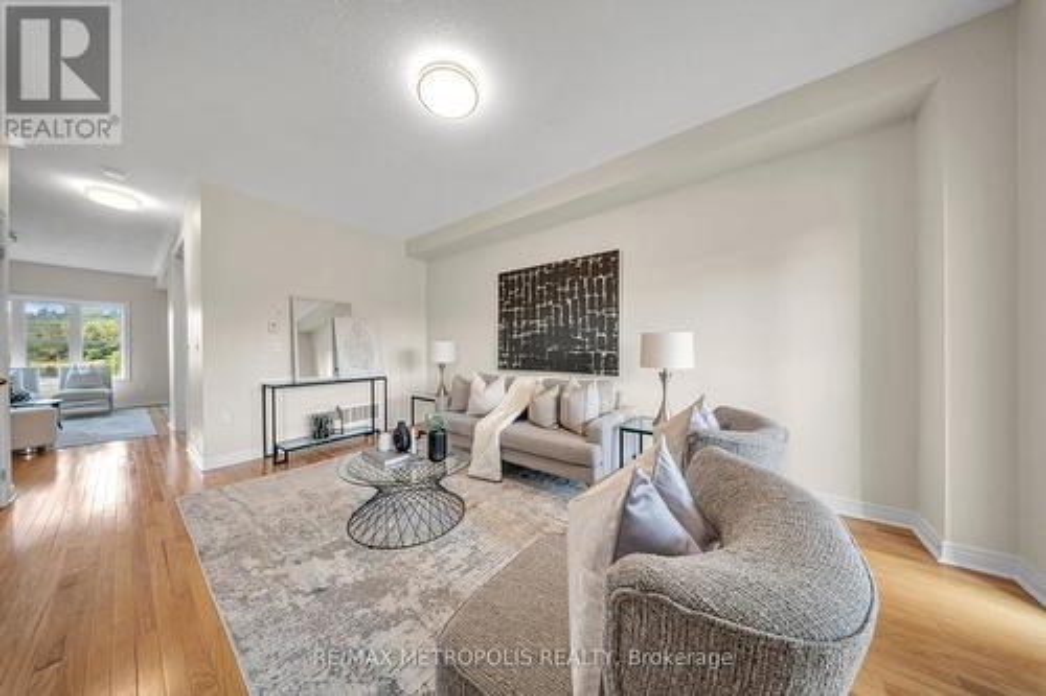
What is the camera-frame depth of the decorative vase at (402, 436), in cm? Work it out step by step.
Edge pixels: (402, 420), (401, 453)
Real span parallel to the image plane ≈ 23.5 cm
Span in the image = sqrt((402 - 401)^2 + (453 - 420)^2) = 33 px
Focal length ≈ 360 px
Distance = focal length * real span / span in the image = 360 * 23.5 / 33 = 256.4 cm
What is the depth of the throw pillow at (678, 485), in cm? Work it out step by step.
Edge pixels: (655, 443), (707, 548)
Real span parallel to the image plane ≈ 27.1 cm
Span in the image = sqrt((707 - 655)^2 + (548 - 443)^2) = 117 px
Distance = focal length * real span / span in the image = 360 * 27.1 / 117 = 83.4 cm
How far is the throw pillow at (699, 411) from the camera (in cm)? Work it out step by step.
Edge pixels: (701, 395), (699, 430)
Real span parallel to the image plane ≈ 15.8 cm
Span in the image = sqrt((701 - 699)^2 + (430 - 395)^2) = 35 px
Distance = focal length * real span / span in the image = 360 * 15.8 / 35 = 162.5 cm
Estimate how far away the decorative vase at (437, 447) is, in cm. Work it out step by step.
Edge pixels: (437, 429), (437, 462)
Real span parallel to the image plane ≈ 23.0 cm
Span in the image = 462 - 429 = 33 px
Distance = focal length * real span / span in the image = 360 * 23.0 / 33 = 250.9 cm
